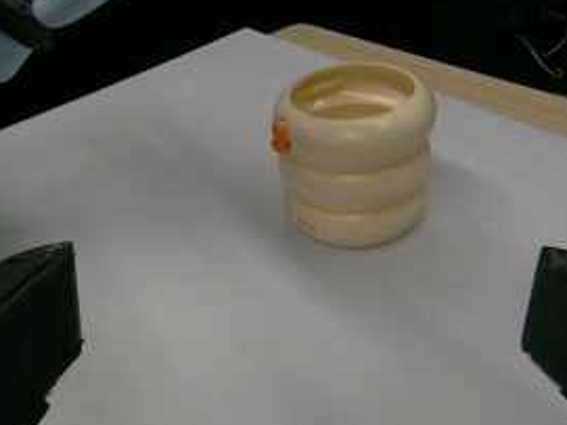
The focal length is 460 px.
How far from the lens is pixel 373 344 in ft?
0.869

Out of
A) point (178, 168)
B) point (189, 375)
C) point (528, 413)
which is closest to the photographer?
point (528, 413)

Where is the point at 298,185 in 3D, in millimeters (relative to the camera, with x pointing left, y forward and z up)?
(-9, 301, 18)

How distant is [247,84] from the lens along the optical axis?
21.37 inches

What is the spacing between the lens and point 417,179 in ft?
0.977

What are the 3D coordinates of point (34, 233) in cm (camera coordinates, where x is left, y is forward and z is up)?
(21.6, 37.9, -1.8)

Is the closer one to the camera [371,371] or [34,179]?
[371,371]

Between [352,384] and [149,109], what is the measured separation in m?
0.401

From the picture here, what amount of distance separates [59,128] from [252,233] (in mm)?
315

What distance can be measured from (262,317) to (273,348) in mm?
24

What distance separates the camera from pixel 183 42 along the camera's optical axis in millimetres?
1200

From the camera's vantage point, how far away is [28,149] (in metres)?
0.492

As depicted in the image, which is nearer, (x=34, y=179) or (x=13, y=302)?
(x=13, y=302)

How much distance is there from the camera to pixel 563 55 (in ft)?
4.933

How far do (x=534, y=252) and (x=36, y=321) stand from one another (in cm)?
30.8

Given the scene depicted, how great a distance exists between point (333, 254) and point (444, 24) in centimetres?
131.6

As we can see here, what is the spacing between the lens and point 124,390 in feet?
0.850

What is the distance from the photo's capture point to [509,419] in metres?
0.225

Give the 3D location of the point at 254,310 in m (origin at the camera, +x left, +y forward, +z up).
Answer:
(0.019, 0.293, -0.064)

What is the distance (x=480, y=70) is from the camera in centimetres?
141.8

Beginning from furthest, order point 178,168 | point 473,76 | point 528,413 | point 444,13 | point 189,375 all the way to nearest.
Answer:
point 444,13 → point 473,76 → point 178,168 → point 189,375 → point 528,413

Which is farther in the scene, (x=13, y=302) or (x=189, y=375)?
(x=189, y=375)

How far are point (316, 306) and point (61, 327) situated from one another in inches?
8.83
